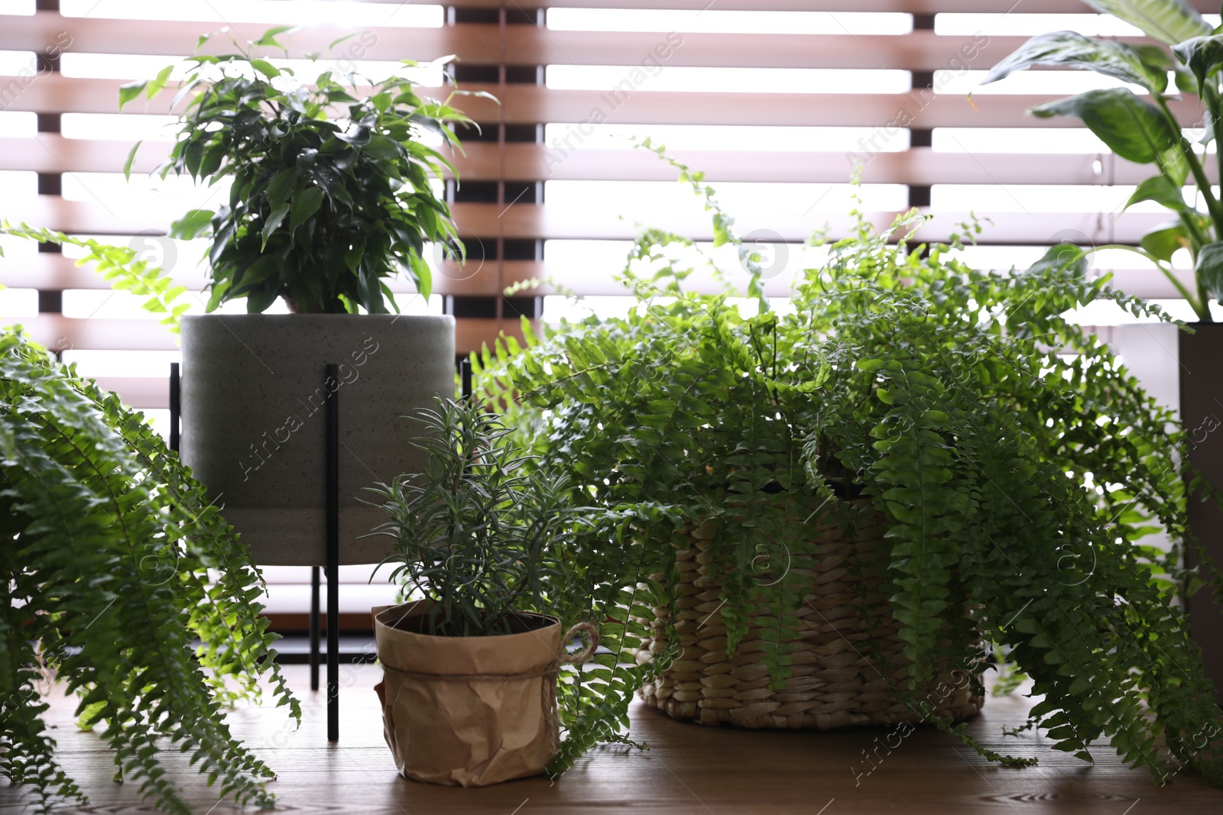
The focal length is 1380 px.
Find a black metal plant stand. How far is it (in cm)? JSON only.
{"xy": [332, 543], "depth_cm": 104.2}
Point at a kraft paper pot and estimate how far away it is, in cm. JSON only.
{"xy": [471, 696], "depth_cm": 93.4}
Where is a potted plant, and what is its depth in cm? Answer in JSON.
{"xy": [326, 271], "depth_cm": 107.4}
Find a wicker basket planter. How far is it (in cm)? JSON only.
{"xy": [815, 653], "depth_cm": 104.4}
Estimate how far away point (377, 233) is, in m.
1.082
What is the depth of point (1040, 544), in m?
0.961
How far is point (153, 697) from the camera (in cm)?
88.0
